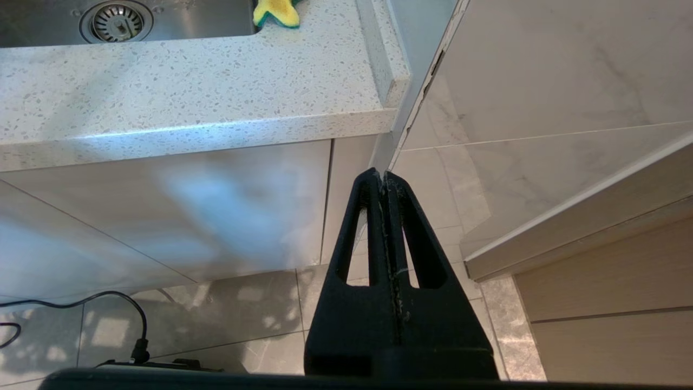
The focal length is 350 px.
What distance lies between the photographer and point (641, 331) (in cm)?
74.0

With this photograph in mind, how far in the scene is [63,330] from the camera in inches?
37.54

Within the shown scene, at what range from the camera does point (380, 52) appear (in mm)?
300

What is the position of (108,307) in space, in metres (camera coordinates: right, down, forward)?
(-0.674, 0.303, 0.977)

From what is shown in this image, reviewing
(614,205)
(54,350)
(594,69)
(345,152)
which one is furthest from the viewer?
(54,350)

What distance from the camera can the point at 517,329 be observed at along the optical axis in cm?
106.5

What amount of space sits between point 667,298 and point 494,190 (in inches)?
18.50

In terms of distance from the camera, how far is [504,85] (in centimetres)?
28.3

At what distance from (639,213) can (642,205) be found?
21mm

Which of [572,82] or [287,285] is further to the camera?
[287,285]

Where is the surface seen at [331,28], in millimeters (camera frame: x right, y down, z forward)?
(-16, -169, 344)

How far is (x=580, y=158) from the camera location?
45.0 cm

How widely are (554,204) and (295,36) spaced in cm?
53.6

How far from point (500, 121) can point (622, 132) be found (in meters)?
0.178

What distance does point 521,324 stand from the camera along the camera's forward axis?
3.501 ft

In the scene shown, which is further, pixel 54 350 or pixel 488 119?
pixel 54 350

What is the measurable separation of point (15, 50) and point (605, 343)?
1159 millimetres

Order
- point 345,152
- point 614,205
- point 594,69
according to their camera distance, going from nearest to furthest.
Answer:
point 594,69
point 345,152
point 614,205

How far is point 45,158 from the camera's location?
292mm

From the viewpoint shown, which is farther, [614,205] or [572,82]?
[614,205]

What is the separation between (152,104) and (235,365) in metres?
0.871

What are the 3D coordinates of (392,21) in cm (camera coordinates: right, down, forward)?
(3.9, -15.1, 29.4)

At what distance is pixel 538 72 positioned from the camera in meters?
0.275
